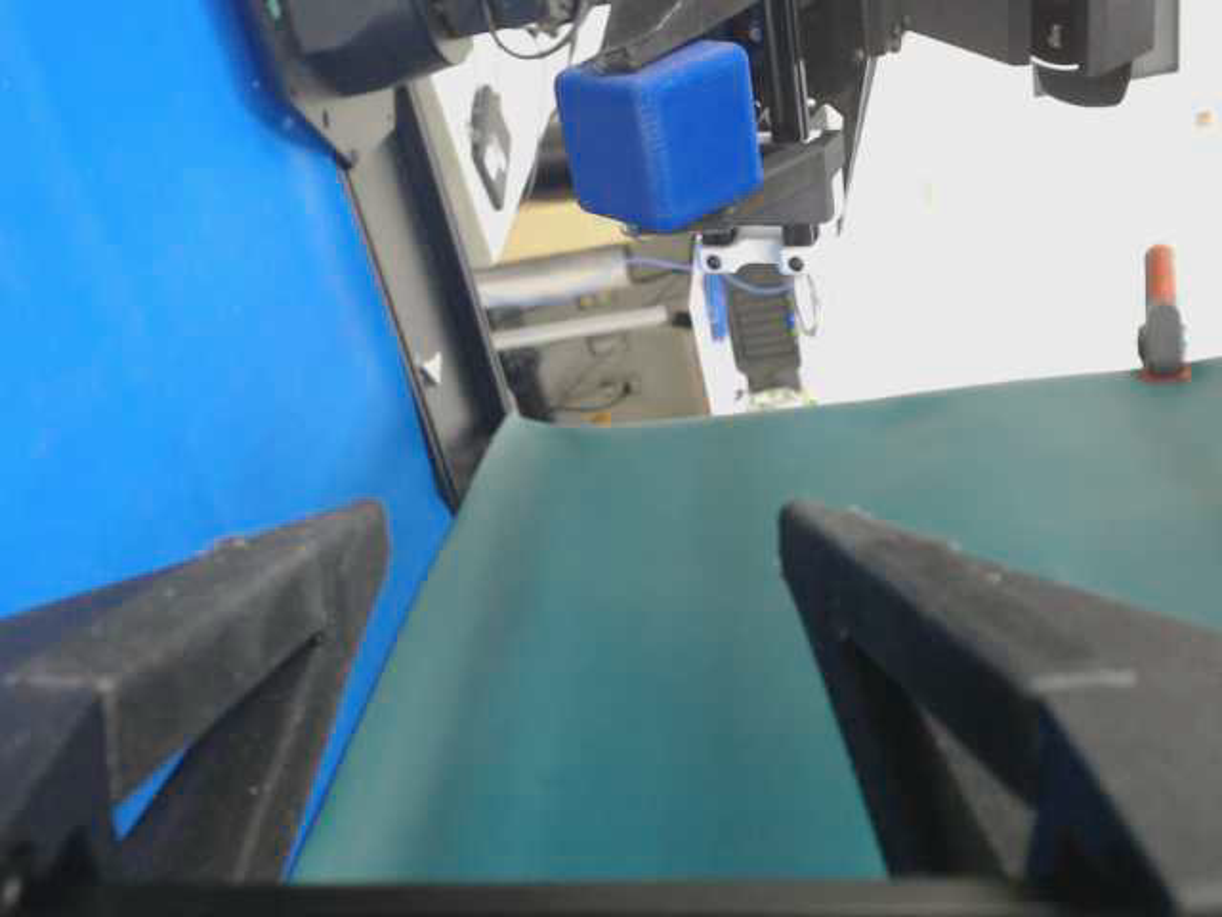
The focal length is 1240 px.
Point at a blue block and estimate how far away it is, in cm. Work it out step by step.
Pixel: (659, 138)
Opposite edges: (569, 159), (754, 122)
Span in the image = √((754 − 569)² + (159 − 122)²) = 189 px
Physical span ≈ 5.1 cm
Distance from the camera = focal length × physical span ÷ span in the image = 1240 × 5.1 ÷ 189 = 33.5 cm
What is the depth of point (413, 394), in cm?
84.3
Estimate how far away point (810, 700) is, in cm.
69.3
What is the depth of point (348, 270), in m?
0.763
